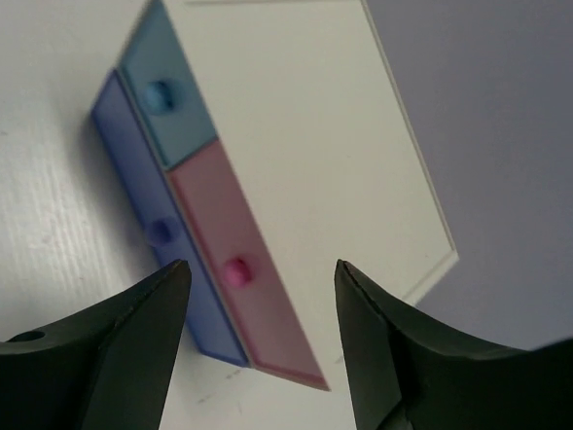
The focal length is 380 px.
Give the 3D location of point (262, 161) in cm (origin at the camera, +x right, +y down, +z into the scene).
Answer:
(-1.3, -2.9, 20.8)

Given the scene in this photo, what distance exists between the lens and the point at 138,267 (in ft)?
1.02

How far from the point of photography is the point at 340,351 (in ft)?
0.72

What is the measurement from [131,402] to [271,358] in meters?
0.16

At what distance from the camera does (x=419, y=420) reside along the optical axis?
0.214 ft

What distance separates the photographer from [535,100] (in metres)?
0.35

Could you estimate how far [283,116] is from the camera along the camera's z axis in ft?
0.73

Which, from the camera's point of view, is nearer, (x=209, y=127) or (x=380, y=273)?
(x=209, y=127)

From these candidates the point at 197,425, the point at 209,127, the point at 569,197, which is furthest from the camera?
the point at 569,197

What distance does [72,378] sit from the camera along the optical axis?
0.06 m

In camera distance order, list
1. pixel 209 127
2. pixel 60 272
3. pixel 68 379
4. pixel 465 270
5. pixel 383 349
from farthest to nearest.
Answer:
pixel 465 270
pixel 60 272
pixel 209 127
pixel 383 349
pixel 68 379

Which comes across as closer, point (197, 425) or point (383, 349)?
point (383, 349)

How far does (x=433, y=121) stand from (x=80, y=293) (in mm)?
389

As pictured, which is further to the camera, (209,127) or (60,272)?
(60,272)

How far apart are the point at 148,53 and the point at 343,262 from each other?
157 millimetres

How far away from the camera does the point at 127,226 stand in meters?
0.31

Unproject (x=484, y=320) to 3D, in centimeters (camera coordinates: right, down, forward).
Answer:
(22.5, 12.0, 43.0)

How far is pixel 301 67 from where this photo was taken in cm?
23.8

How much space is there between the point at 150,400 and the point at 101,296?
0.21 metres

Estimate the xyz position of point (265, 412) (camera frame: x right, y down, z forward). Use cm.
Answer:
(-2.1, 19.1, 36.0)

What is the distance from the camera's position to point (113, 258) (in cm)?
29.9

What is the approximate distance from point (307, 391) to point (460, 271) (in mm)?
220

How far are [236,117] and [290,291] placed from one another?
0.318 ft
